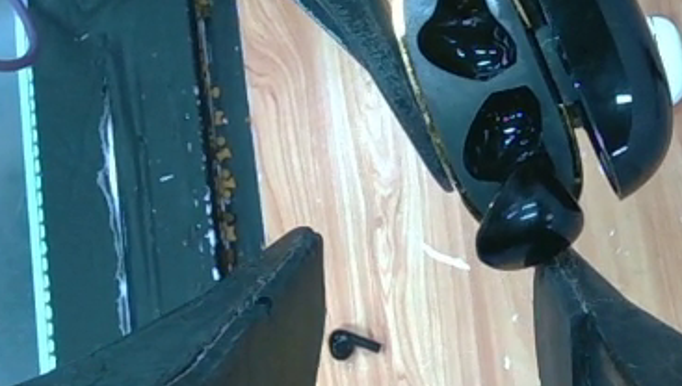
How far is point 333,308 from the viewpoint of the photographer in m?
0.496

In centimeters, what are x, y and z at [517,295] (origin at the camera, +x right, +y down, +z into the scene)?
(10.4, 6.0, 46.1)

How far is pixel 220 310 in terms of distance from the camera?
0.107 m

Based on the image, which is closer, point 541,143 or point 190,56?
point 541,143

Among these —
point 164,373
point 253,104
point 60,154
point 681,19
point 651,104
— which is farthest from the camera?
point 60,154

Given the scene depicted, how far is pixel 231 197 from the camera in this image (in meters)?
0.533

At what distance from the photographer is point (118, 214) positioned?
21.48 inches

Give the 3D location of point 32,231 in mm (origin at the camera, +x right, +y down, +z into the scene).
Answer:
(-201, 24, 565)

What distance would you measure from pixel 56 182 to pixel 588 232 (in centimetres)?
34.9

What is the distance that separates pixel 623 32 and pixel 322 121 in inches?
15.70

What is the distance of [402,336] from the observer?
481 millimetres

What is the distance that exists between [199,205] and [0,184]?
14.6 centimetres

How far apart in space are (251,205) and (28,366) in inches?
7.12

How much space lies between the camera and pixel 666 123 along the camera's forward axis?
11.5 cm

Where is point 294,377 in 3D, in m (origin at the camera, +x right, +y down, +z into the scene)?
(-0.007, 0.029, 0.130)

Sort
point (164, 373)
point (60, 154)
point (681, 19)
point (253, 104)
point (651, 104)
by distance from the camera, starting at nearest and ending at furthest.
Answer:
1. point (164, 373)
2. point (651, 104)
3. point (681, 19)
4. point (253, 104)
5. point (60, 154)

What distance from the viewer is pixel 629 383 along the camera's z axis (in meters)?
0.075

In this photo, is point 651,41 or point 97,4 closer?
point 651,41

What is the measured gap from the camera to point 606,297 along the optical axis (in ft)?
0.346

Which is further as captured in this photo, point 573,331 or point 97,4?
point 97,4

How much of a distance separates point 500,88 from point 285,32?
15.90 inches

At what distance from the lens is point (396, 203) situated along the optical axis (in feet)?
1.605

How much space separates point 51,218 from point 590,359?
0.518 meters
